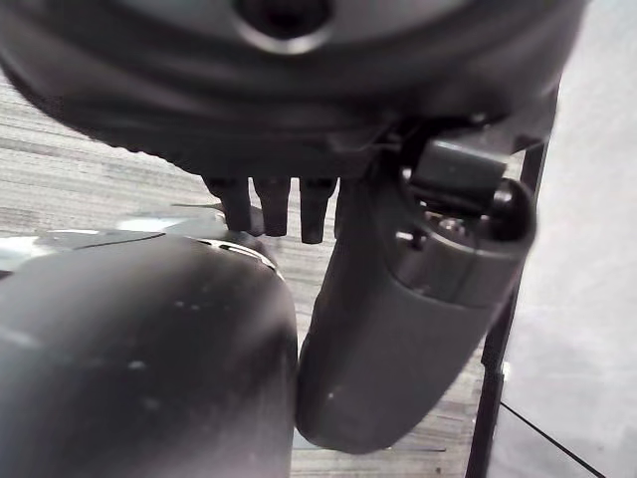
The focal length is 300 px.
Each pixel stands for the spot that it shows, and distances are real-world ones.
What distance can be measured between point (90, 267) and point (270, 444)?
0.248 ft

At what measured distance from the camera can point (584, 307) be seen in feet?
1.87

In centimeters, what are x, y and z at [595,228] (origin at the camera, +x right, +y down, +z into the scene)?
(53.2, -3.8, 57.1)

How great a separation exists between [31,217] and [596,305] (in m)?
1.06

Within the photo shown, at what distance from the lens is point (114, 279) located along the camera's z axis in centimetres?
8.7

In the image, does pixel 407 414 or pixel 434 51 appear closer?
pixel 434 51

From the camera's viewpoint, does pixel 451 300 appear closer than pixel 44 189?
Yes

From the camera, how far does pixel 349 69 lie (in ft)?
0.14

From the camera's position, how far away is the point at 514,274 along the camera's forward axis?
60mm

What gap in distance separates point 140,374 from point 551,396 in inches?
31.49

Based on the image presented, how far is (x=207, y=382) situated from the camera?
6.9 cm

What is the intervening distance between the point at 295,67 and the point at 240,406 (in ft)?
0.24

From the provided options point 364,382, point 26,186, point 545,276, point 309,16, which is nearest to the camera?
point 309,16

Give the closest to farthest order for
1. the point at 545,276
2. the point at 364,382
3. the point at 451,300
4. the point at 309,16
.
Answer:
the point at 309,16
the point at 451,300
the point at 364,382
the point at 545,276

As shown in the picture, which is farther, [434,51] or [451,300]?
[451,300]

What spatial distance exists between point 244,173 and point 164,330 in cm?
4.4

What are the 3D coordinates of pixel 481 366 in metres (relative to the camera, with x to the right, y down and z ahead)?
(0.401, 0.293, 0.739)

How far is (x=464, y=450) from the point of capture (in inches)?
29.75

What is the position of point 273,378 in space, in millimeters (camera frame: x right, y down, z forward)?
(-13, 38, 86)

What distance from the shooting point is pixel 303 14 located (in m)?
0.04

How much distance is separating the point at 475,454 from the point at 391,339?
92.7 centimetres

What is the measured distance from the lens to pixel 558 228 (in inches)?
25.37

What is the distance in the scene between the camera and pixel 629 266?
1.662ft
